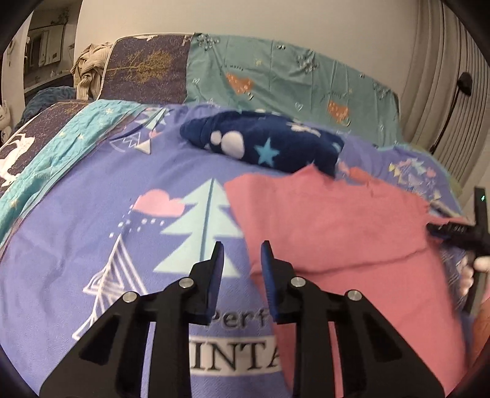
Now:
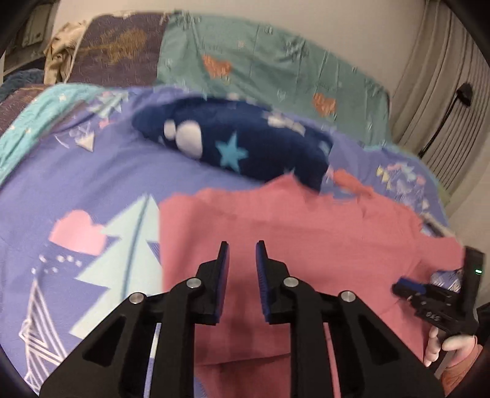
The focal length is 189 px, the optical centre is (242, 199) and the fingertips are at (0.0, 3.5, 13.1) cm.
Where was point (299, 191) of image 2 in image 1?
[319, 177]
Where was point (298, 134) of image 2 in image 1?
[315, 135]
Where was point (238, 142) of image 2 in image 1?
[271, 144]
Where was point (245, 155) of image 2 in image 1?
[277, 153]
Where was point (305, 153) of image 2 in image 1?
[321, 149]
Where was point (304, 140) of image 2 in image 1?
[320, 140]
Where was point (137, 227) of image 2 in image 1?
[209, 198]
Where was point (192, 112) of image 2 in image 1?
[234, 123]
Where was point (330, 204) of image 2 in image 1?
[343, 186]
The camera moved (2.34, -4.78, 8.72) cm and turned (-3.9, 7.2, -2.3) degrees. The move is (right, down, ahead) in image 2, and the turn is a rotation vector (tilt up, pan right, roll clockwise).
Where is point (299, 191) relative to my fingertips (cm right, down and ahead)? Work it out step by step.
Same point in image 1: (319, 177)
Lens distortion: too large to triangulate
Depth ≈ 24.0 cm
Right of the camera ≈ 7.4 cm
Down from the camera ≈ -1.1 cm
Offset = (right, down, depth) - fingertips = (7.4, -1.1, 24.0) - (0.0, 3.5, 13.1) = (7.4, -4.6, 10.9) cm
Is that point where the fingertips would close? no
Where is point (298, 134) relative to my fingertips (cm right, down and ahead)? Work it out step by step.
Same point in image 1: (315, 135)
Lens distortion: small
With the camera's turn undone = (315, 135) rotated by (3.9, -7.2, 2.3) degrees = (293, 126)
Parallax in y = 126 - 134 = -8 px, too small to triangulate
Depth ≈ 25.8 cm
Right of the camera ≈ 8.2 cm
Down from the camera ≈ -9.6 cm
Offset = (right, down, depth) - fingertips = (8.2, -9.6, 25.8) - (0.0, 3.5, 13.1) = (8.2, -13.1, 12.7) cm
Is that point where the fingertips would close? no
